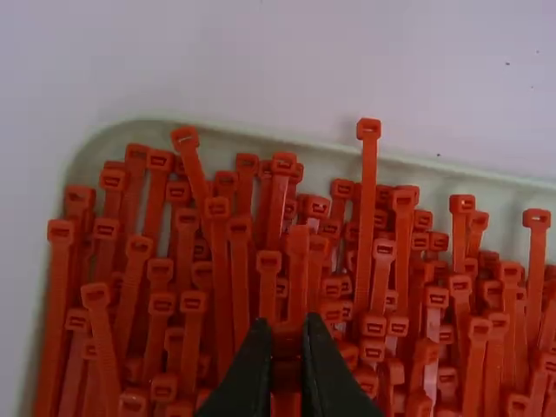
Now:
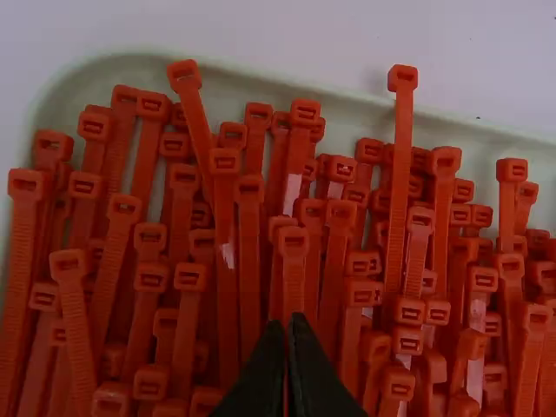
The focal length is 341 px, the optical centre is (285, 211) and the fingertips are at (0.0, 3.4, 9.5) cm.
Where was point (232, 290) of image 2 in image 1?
[227, 312]
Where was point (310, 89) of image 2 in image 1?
[288, 141]
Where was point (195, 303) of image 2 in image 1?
[197, 324]
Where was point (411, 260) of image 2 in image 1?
[376, 283]
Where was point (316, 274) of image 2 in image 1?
[296, 297]
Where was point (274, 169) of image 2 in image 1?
[260, 208]
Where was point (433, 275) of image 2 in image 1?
[395, 295]
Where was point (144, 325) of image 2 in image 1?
[157, 343]
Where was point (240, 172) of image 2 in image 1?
[231, 214]
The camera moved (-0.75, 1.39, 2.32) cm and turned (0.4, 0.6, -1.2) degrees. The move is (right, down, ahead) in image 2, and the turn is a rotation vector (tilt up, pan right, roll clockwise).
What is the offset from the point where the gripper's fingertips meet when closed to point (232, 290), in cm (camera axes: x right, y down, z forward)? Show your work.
Match in image 1: (227, 312)
Lens distortion: small
Corrected for the turn = (227, 312) rotated by (-0.4, -0.6, 1.2) degrees = (221, 314)
Disparity in y = 314 - 290 = 24 px
Pixels from centre = 314 - 211 = 103 px
Depth = (focal length * move down - pixels from centre * move ahead) / disparity = (341 * 1.39 - 103 * 2.32) / 24 = (473.99 - 238.96) / 24 = 235.03 / 24 = 9.8 cm
Right of the camera = (x - centre x) * depth / focal length = (232 - 285) * 9.8 / 341 = -1.5 cm
Down from the camera = (y - centre y) * depth / focal length = (290 - 211) * 9.8 / 341 = 2.3 cm
From the fingertips = (right, down, depth) - fingertips = (-1.5, 2.3, 9.8) - (0.0, 3.4, 9.5) = (-1.5, -1.1, 0.3) cm
Between the fingers? maybe
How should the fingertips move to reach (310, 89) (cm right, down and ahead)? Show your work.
Match in image 1: (288, 141)
Lens distortion: small
Corrected for the turn = (288, 141) rotated by (-0.4, -0.6, 1.2) degrees = (286, 144)
Disparity in y = 144 - 89 = 55 px
Pixels from centre = 144 - 211 = -67 px
Depth = (focal length * move down - pixels from centre * move ahead) / disparity = (341 * 1.39 - (-67) * 2.32) / 55 = (473.99 - (-155.44)) / 55 = 629.43 / 55 = 11.4 cm
Right of the camera = (x - centre x) * depth / focal length = (310 - 285) * 11.4 / 341 = 0.8 cm
Down from the camera = (y - centre y) * depth / focal length = (89 - 211) * 11.4 / 341 = -4.1 cm
From the fingertips = (right, down, depth) - fingertips = (0.8, -4.1, 11.4) - (0.0, 3.4, 9.5) = (0.8, -7.5, 1.9) cm
Between the fingers? no
